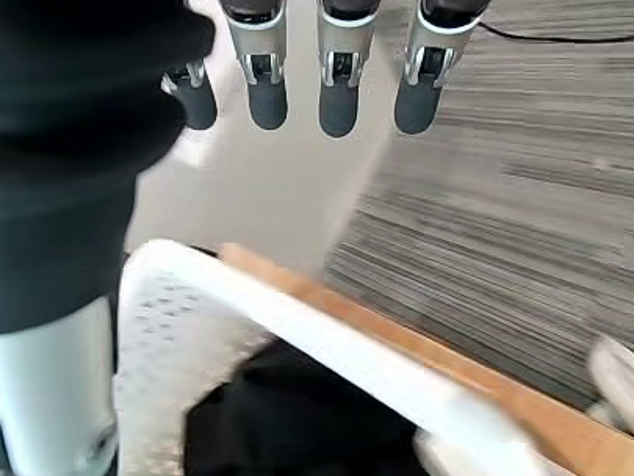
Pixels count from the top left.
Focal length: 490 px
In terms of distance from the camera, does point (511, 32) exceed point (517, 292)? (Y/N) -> Y
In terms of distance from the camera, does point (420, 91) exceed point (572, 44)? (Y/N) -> N
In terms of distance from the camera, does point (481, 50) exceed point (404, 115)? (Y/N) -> Y
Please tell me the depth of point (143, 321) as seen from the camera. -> 29.9 cm
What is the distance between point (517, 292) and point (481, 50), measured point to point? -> 41.3 cm
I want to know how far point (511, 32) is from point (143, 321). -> 74.6 cm
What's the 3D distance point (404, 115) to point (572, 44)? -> 69.0 cm
